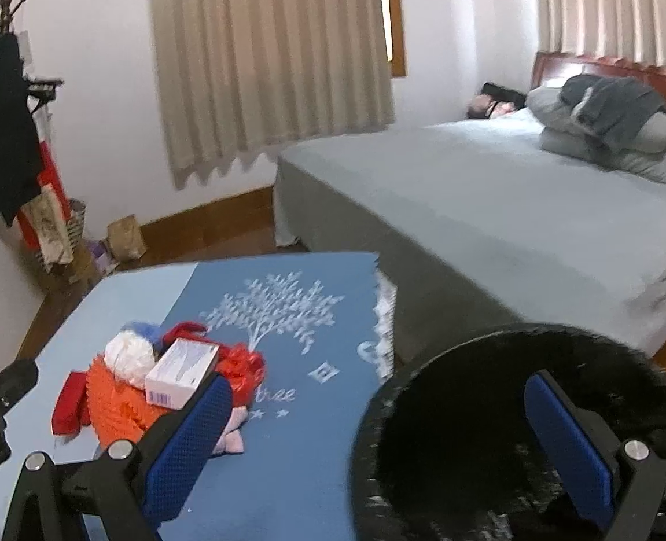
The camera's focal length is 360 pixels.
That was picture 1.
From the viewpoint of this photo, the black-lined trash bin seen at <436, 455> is 34 cm away.
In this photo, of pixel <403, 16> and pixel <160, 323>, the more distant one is pixel <403, 16>.
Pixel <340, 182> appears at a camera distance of 119 cm.
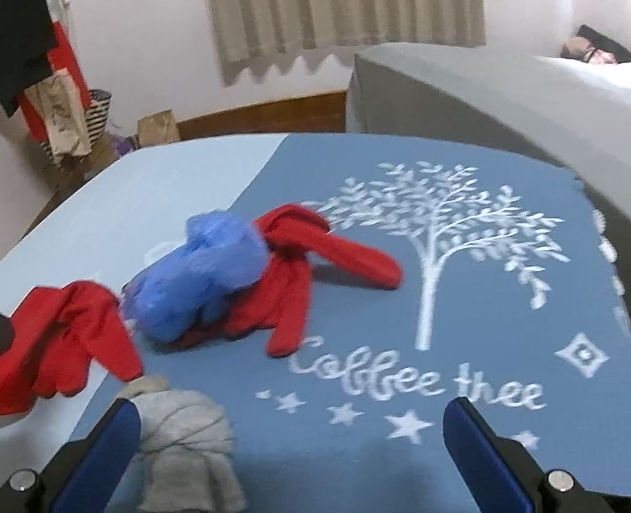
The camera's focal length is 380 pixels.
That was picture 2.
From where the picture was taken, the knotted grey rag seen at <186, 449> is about 12 cm away.
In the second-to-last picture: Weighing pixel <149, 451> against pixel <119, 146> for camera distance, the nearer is pixel <149, 451>.
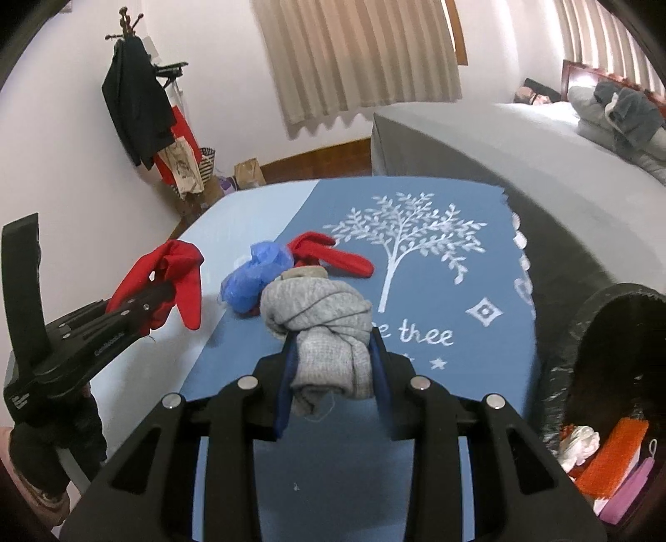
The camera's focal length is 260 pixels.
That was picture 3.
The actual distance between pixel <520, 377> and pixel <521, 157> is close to 67 cm.
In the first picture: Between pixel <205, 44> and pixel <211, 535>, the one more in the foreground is pixel <211, 535>.
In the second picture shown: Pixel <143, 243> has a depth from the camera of 30 cm.
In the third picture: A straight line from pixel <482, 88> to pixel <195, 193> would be 261 cm long.
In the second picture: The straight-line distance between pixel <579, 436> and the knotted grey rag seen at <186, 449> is 18 cm.
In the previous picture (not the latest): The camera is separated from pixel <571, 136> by 56 cm.
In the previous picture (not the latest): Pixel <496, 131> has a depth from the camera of 70 cm.
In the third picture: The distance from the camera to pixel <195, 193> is 132 cm.
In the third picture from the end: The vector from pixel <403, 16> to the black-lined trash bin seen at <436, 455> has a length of 278 cm.
